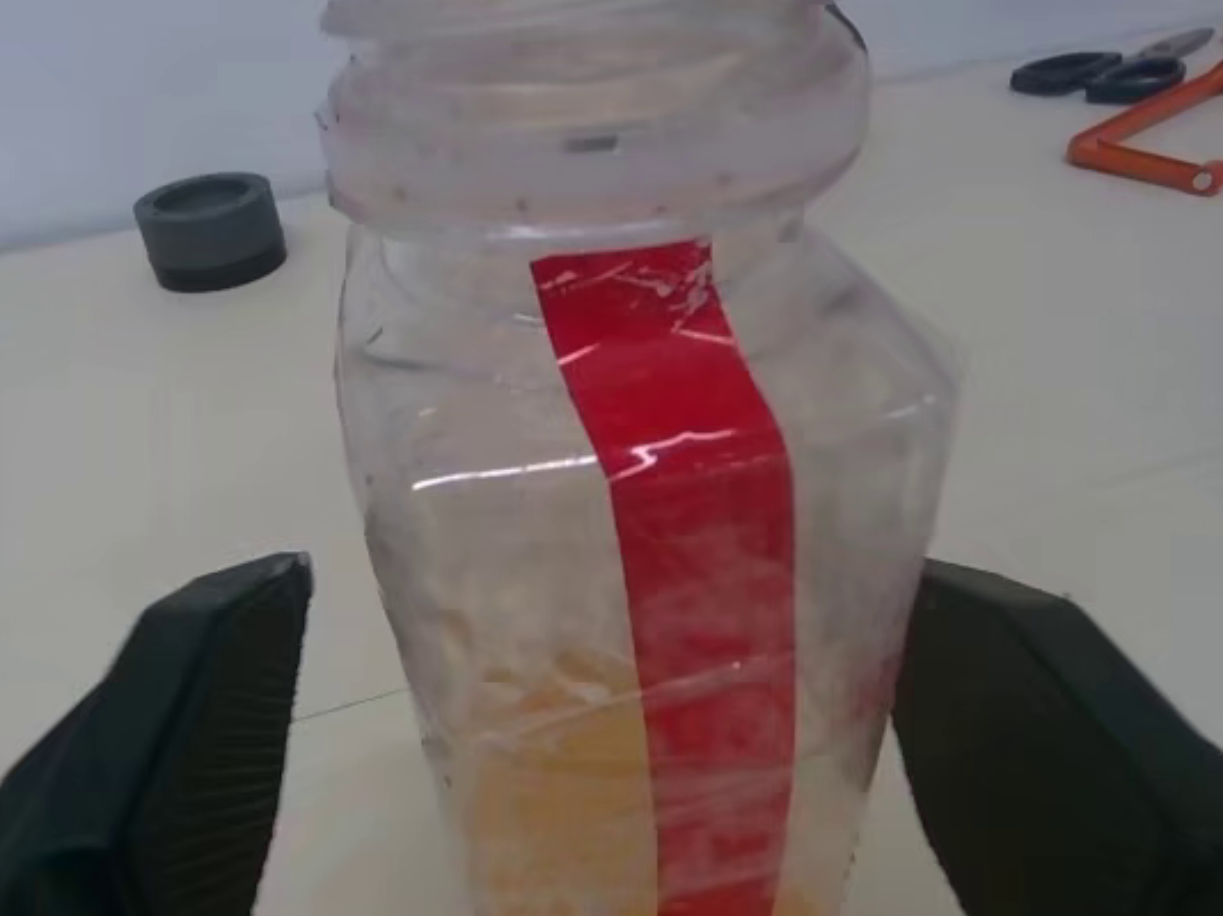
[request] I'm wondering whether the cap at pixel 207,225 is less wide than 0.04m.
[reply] No.
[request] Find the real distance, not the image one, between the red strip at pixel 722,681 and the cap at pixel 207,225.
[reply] 0.384m.
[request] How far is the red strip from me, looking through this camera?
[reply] 0.069m.
